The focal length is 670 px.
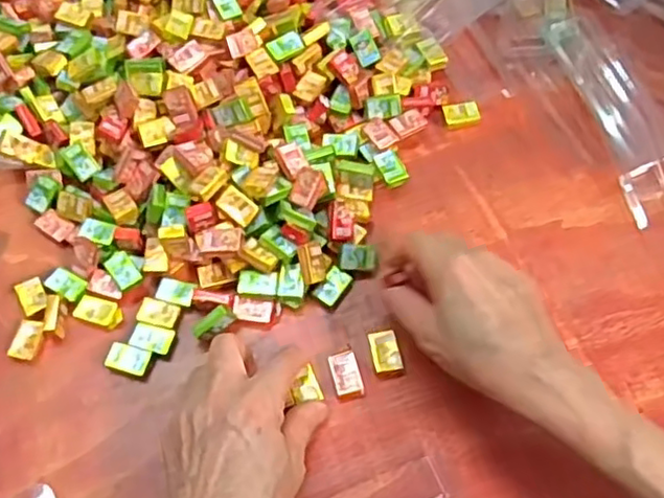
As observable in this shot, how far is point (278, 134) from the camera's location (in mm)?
489

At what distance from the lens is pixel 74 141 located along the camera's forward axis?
45.9cm

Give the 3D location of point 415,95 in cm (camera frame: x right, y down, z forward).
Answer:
(6.3, -11.5, 50.7)

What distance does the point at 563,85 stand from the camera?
0.511 metres

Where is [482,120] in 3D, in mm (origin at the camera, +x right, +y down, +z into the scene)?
(113, -97, 511)

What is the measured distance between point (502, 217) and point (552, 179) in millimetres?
50

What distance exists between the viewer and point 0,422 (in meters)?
0.394

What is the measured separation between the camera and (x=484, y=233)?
46.7 centimetres

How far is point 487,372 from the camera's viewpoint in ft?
1.134

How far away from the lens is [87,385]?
0.409 metres

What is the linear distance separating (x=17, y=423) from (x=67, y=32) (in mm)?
290

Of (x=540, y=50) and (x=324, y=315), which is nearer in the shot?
(x=324, y=315)

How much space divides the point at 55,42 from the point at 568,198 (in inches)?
15.66

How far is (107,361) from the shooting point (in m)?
0.406

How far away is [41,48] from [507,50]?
0.362m

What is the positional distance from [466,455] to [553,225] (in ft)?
0.568

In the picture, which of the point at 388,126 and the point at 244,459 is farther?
the point at 388,126

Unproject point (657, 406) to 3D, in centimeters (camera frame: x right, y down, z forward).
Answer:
(19.4, 9.4, 41.3)

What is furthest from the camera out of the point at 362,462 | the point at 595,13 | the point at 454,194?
the point at 595,13

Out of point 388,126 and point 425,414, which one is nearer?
point 425,414

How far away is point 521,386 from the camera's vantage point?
33.8cm

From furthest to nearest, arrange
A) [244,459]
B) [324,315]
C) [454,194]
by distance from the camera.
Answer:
[454,194]
[324,315]
[244,459]

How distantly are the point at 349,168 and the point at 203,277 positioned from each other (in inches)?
4.90
